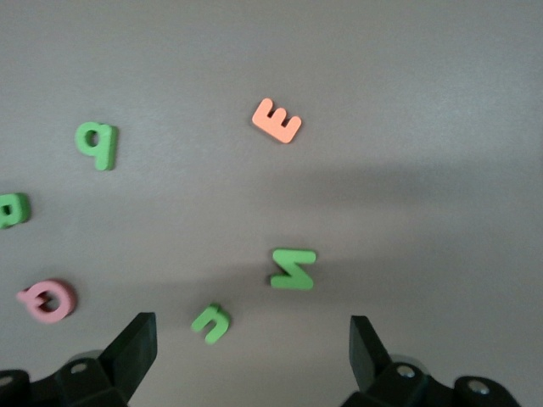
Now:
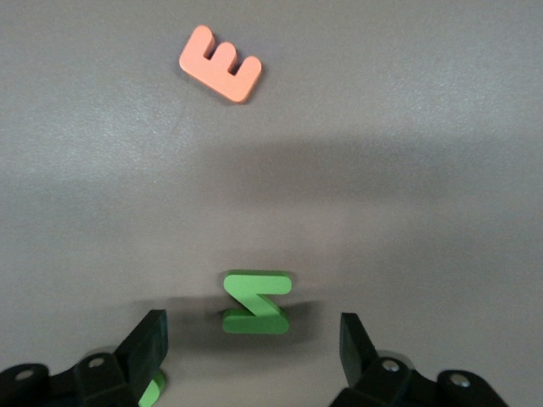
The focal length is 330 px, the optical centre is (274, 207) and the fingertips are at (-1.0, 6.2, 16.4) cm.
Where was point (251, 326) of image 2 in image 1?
[289, 283]
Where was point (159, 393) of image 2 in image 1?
[227, 328]
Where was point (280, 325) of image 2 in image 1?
[308, 283]
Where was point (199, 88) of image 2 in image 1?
[262, 133]
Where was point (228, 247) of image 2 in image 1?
[275, 232]
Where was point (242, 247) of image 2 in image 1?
[284, 232]
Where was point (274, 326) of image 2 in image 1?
[304, 283]
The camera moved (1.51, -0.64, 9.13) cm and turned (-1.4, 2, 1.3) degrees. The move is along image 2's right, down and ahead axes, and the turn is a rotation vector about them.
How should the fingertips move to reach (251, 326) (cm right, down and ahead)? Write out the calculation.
In image 1: (289, 283)
Lens distortion: small
With the camera's turn undone = (289, 283) rotated by (1.4, -2, -1.3) degrees = (279, 274)
Shift in y = 274 - 326 = -52 px
Pixels from centre = 274 - 207 = 67 px
Depth = (focal length * move down - pixels from centre * move ahead) / shift = (330 * (-0.64) - 67 * 9.13) / (-52) = (-211.2 - 611.71) / (-52) = -822.91 / (-52) = 15.8 cm
Right of the camera = (x - centre x) * depth / focal length = (251 - 274) * 15.8 / 330 = -1.1 cm
Down from the camera = (y - centre y) * depth / focal length = (326 - 207) * 15.8 / 330 = 5.7 cm
From the fingertips = (right, down, depth) - fingertips = (-1.1, 5.7, 15.8) - (-1.0, 6.2, 16.4) = (-0.1, -0.5, -0.6) cm
If I closed now, would that point be between the fingertips? yes
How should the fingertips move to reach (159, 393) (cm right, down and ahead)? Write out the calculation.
In image 1: (227, 328)
Lens distortion: small
With the camera's turn undone = (227, 328) rotated by (1.4, -2, -1.3) degrees = (218, 321)
Shift in y = 321 - 393 = -72 px
Pixels from centre = 321 - 207 = 114 px
Depth = (focal length * move down - pixels from centre * move ahead) / shift = (330 * (-0.64) - 114 * 9.13) / (-72) = (-211.2 - 1040.82) / (-72) = -1252.02 / (-72) = 17.4 cm
Right of the camera: about -6.1 cm
Down from the camera: about 10.0 cm
From the fingertips = (right, down, depth) - fingertips = (-6.1, 10.0, 17.4) - (-1.0, 6.2, 16.4) = (-5.1, 3.8, 1.0) cm
If I closed now, would that point be between the fingertips? no
